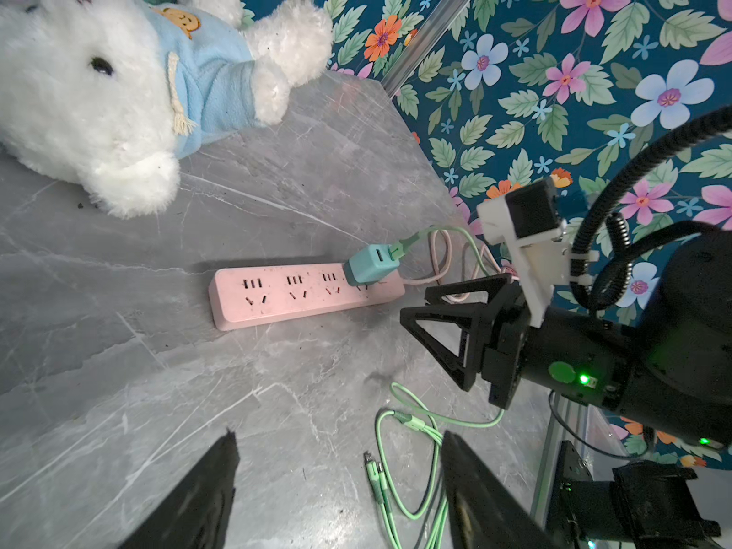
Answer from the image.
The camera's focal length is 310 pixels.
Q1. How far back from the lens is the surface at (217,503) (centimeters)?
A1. 7.4 centimeters.

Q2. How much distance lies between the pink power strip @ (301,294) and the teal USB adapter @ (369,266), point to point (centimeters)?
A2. 7.2 centimeters.

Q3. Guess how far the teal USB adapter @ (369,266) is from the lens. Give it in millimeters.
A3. 308 millimeters.

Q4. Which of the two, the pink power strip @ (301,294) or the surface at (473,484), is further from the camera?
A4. The pink power strip @ (301,294).

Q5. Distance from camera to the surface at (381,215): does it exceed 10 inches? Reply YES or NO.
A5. YES.

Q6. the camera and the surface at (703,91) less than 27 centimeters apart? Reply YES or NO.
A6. NO.

